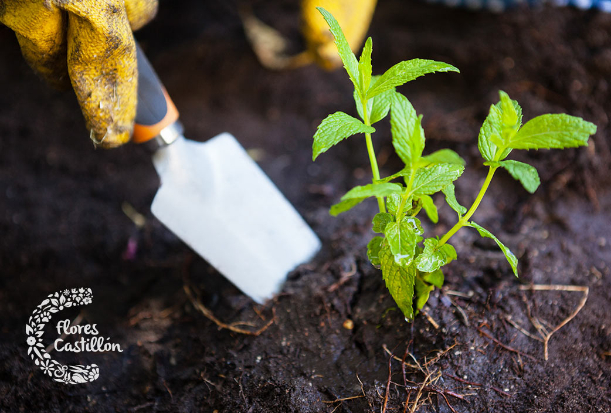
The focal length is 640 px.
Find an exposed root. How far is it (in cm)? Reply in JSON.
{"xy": [224, 325], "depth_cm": 42.4}
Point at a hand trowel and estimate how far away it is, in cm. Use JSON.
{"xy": [219, 198], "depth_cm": 44.3}
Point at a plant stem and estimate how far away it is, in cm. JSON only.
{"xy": [372, 152], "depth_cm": 36.8}
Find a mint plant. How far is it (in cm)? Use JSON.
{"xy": [427, 171], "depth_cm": 34.5}
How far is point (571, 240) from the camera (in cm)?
47.3
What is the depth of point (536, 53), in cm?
57.1
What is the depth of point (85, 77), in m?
0.39
